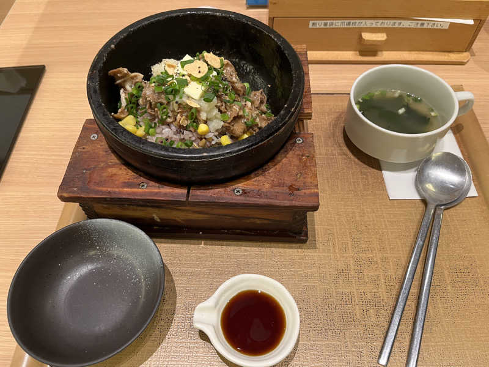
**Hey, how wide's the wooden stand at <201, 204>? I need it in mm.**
202 mm

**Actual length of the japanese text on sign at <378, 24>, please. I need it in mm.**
149 mm

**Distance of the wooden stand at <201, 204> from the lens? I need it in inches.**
13.9 in

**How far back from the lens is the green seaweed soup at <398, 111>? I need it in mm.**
439 mm

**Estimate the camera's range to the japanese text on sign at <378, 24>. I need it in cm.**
50.1 cm

